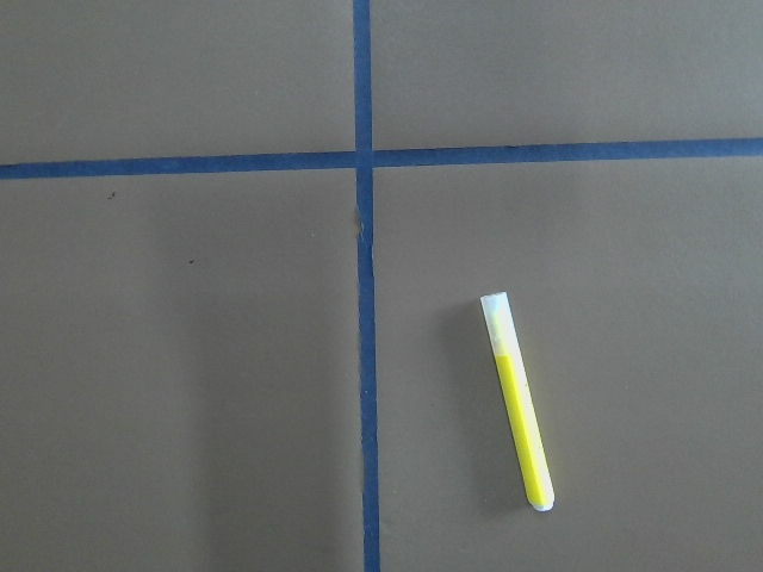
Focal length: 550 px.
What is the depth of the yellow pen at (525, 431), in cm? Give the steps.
Real size: about 13.5 cm
Opposite edges: (493, 295), (544, 510)
Size in the image = sqrt((544 - 493)^2 + (510 - 295)^2) = 221 px
Distance from the camera = focal length * real size / size in the image = 550 * 13.5 / 221 = 33.6 cm
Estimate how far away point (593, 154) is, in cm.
32.8
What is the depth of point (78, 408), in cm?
35.3
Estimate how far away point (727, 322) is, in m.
0.328
